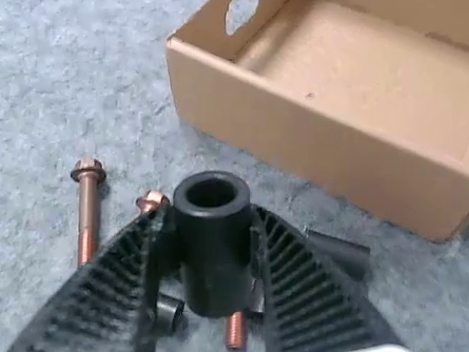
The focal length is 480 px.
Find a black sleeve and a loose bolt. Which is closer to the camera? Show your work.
Black sleeve: pixel (212, 225), depth ≈ 12.2 cm
Loose bolt: pixel (85, 209), depth ≈ 27.8 cm
Comparison: 12.2 < 27.8
Closer to the camera: black sleeve
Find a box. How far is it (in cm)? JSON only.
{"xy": [323, 145], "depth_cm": 26.1}
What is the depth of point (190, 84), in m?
0.291
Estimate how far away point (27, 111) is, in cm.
34.0
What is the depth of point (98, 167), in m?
0.293
